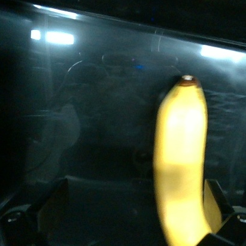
TCP aim correction toward the banana seen at <181, 156> (millimetres; positive means right and down): [+32, -26]
